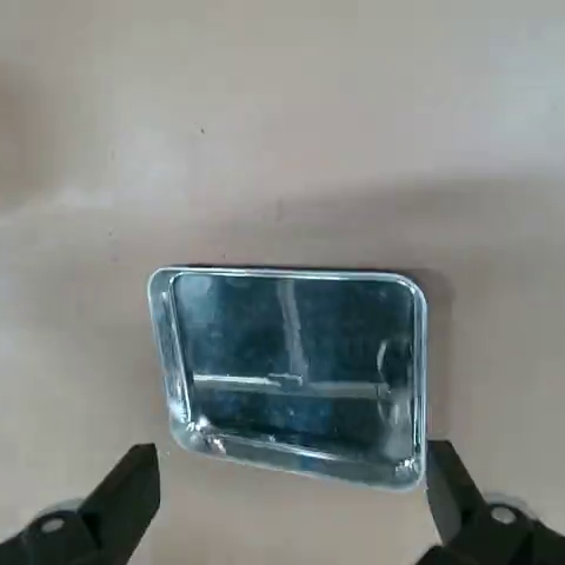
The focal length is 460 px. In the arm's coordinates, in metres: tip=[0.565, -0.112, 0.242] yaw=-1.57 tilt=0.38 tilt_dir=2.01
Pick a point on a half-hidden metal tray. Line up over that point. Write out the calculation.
Half-hidden metal tray: pixel (294, 367)
Going straight down, the gripper lands at: (411, 275)
Offset right in the image: about -0.105 m
Offset up in the image: about -0.098 m
Image right, in the arm's axes = (cos(yaw), sin(yaw)) = (cos(-1.57), sin(-1.57)) = (0.001, -1.000)
Image up, in the arm's axes = (-sin(yaw), cos(yaw)) = (1.000, 0.001)
Move = offset right * image right + offset up * image up = -0.105 * (0.001, -1.000) + (-0.098) * (1.000, 0.001) = (-0.098, 0.105) m
Target = tip + move = (0.565, -0.112) + (-0.098, 0.105) = (0.467, -0.007) m
Length of the move = sqrt((-0.098)^2 + 0.105^2) = 0.144 m
Lined up before moving (within 0.02 m)? 0.144 >= 0.02, so no
